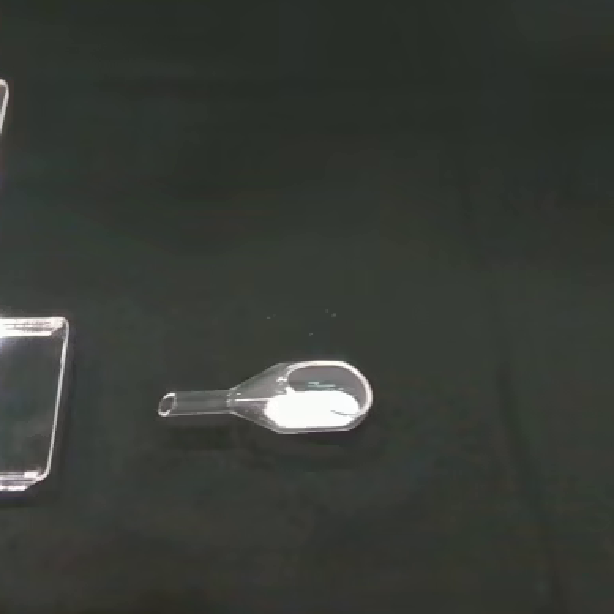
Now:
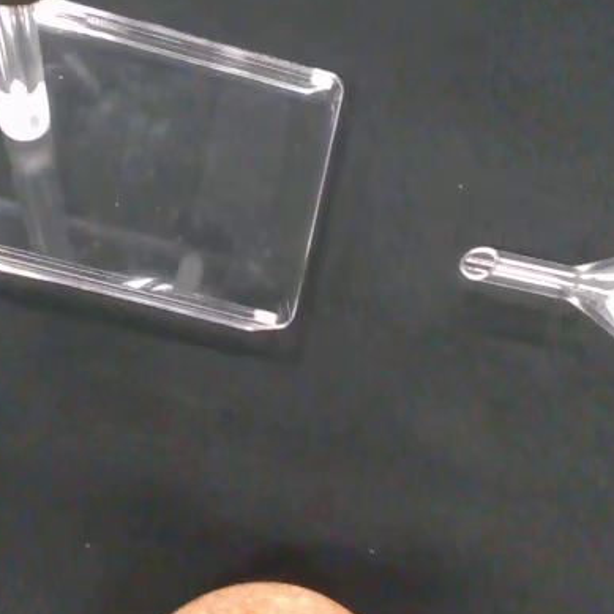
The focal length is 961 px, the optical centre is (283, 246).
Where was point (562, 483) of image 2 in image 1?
[248, 530]
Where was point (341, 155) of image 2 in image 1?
[75, 364]
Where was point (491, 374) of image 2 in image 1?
[192, 474]
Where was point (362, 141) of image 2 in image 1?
[88, 352]
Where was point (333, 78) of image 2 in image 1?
[62, 320]
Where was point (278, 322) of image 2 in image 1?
[39, 475]
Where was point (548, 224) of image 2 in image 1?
[220, 372]
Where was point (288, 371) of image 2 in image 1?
[51, 507]
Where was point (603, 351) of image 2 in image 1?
[267, 440]
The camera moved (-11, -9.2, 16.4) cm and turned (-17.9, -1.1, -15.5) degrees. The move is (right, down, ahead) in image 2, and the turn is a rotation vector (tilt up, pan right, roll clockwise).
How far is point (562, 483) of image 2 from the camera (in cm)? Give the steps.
Match in image 1: (248, 530)
Lens distortion: small
Corrected for the turn = (248, 530) rotated by (17.9, 1.1, 15.5) degrees = (235, 209)
Parallax in x = 235 - 562 = -327 px
Pixels from centre = 235 - 283 = -48 px
Depth = (focal length × move right - pixels from centre × move ahead) / parallax = (961 × (-11) - (-48) × 16.4) / (-327) = (-10571 - (-787.2)) / (-327) = -9783.8 / (-327) = 29.9 cm
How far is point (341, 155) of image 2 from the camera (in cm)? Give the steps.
Match in image 1: (75, 364)
Lens distortion: small
Corrected for the turn = (75, 364) rotated by (17.9, 1.1, 15.5) degrees = (107, 6)
Parallax in x = 107 - 341 = -234 px
Pixels from centre = 107 - 283 = -176 px
Depth = (focal length × move right - pixels from centre × move ahead) / parallax = (961 × (-11) - (-176) × 16.4) / (-234) = (-10571 - (-2886.4)) / (-234) = -7684.6 / (-234) = 32.8 cm
